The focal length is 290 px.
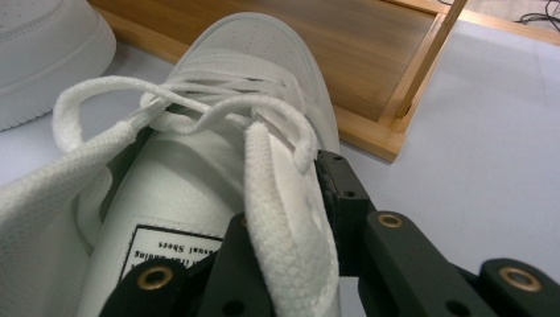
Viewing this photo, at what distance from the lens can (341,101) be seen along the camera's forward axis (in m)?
0.220

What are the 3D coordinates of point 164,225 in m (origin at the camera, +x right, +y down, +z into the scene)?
(-0.036, 0.021, 0.091)

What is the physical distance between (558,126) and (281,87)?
221 mm

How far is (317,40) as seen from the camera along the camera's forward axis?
10.52 inches

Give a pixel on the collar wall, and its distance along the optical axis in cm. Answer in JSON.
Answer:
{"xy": [291, 218], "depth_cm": 6.7}

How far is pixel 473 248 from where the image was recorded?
16.1 cm

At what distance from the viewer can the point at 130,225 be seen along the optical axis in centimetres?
9.0

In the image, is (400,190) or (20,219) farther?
(400,190)

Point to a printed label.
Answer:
(172, 254)

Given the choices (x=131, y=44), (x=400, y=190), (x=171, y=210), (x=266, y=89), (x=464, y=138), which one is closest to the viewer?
(x=171, y=210)

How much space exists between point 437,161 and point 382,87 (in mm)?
73

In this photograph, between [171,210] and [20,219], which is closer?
[20,219]

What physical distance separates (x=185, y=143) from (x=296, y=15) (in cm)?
23.7

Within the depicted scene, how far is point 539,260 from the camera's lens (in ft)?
0.519

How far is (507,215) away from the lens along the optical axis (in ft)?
0.569

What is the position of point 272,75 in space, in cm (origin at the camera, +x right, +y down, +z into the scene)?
(-0.3, -4.7, 16.3)

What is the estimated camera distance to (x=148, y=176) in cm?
9.8

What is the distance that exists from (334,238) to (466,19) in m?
0.337

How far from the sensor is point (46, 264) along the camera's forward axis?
0.079 m
